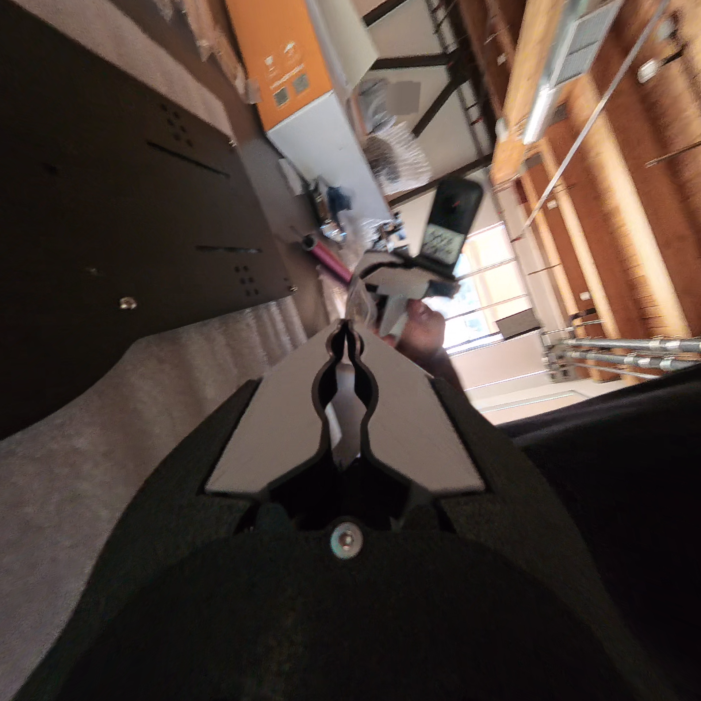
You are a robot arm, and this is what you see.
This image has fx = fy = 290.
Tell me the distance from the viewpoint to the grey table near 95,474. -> about 0.097 meters
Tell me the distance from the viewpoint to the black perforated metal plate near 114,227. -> about 0.120 meters
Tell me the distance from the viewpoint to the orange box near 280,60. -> about 0.311 meters
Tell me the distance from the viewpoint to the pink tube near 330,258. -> about 0.366 meters
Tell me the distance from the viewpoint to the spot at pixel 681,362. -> about 2.534 meters
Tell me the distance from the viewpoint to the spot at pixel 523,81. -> about 3.366 meters
